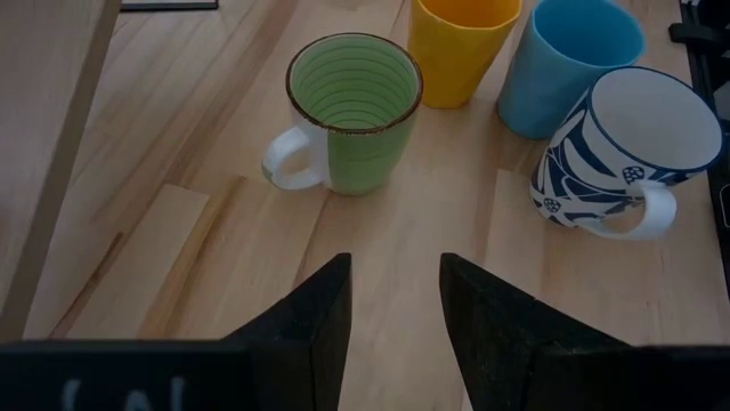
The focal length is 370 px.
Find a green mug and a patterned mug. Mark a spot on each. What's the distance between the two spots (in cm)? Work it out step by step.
Green mug: pixel (354, 74), depth ≈ 26.8 cm
Patterned mug: pixel (637, 138), depth ≈ 25.7 cm
Difference in the image plane ≈ 20.5 cm
Depth difference = 26.8 - 25.7 = 1.1 cm
Distance = √(difference in the image plane² + depth difference²) = √(20.5² + 1.1²) = 20.5 cm
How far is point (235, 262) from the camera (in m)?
0.284
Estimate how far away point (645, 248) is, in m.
0.312
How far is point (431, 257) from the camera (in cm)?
29.6
